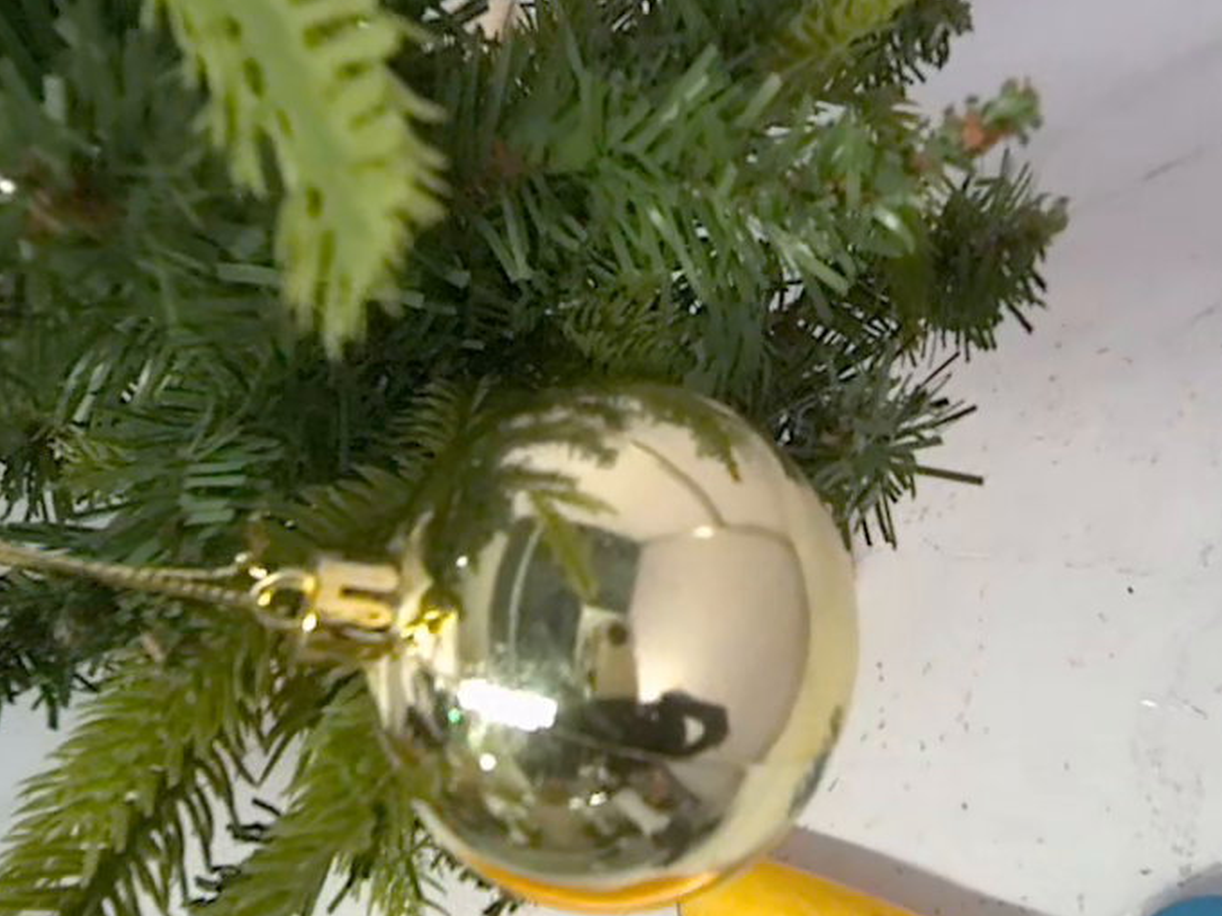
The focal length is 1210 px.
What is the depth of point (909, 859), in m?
0.362
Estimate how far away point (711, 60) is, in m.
0.164
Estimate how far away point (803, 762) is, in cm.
14.3
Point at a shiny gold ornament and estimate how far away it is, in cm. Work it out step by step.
Position in the image: (616, 661)
Endpoints: (400, 585), (845, 717)
Span in pixels = sqrt((845 - 400)**2 + (717 - 585)**2) = 464 px
Physical span ~ 5.4 cm
Depth = focal length * physical span / span in pixels = 1210 * 5.4 / 464 = 14.1 cm
